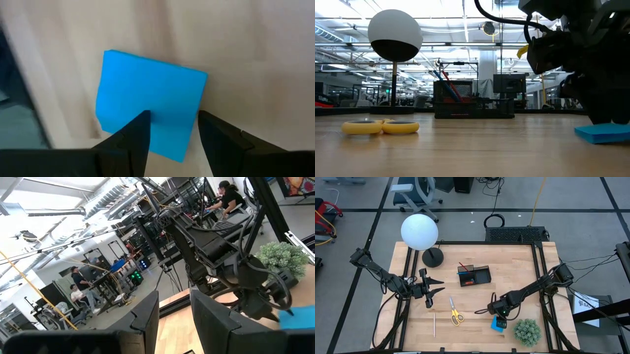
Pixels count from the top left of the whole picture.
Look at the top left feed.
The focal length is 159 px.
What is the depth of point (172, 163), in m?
0.13
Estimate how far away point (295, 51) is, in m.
0.08
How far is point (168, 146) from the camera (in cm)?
11.6
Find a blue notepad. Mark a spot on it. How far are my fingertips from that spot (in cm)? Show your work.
Where the fingertips would meet: pixel (173, 116), depth ~ 10.9 cm
Blue notepad: pixel (147, 106), depth ~ 11.3 cm
Ahead = object depth - fingertip depth = 11.3 - 10.9 = 0.4 cm
Right of the fingertips ~ -1.8 cm
Down from the fingertips ~ -0.6 cm
Distance = sqrt(ahead**2 + right**2 + down**2) = sqrt(0.4**2 + (-1.8)**2 + (-0.6)**2) = 1.9 cm
